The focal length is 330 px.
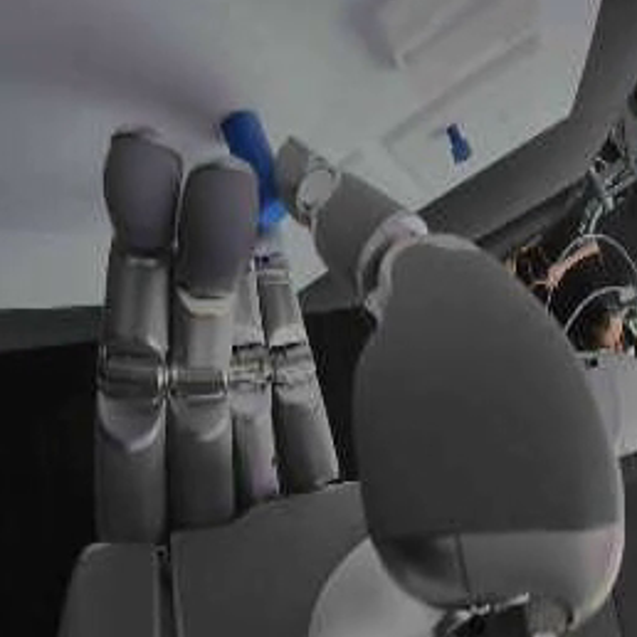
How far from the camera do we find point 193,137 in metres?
0.138

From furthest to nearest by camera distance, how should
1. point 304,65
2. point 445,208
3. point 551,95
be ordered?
point 445,208
point 551,95
point 304,65

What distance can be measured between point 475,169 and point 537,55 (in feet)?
0.461

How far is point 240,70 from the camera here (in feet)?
0.385

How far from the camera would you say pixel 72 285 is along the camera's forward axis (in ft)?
0.639

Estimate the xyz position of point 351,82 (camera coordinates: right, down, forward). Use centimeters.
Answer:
(1.5, -9.2, 14.6)

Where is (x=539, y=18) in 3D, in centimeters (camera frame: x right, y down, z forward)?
(12.4, -13.6, 13.1)

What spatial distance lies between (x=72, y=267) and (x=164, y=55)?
0.140 metres

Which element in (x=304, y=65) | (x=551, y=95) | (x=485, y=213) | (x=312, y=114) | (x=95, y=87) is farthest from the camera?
(x=485, y=213)

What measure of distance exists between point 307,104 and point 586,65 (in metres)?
0.244

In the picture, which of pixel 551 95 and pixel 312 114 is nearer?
pixel 312 114

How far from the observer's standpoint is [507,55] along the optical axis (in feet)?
0.496

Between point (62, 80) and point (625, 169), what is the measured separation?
1.411 metres

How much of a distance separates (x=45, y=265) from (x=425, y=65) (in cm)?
23.7

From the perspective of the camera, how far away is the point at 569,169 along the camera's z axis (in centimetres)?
44.1

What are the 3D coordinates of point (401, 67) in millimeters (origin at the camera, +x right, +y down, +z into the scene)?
(41, -102, 146)

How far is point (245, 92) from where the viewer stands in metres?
0.129

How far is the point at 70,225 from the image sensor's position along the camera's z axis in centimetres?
14.6

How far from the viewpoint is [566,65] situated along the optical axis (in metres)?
0.178

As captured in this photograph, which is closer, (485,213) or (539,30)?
(539,30)

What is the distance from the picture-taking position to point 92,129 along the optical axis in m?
0.107

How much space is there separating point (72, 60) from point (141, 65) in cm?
2.5

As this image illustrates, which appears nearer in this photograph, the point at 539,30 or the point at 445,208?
the point at 539,30
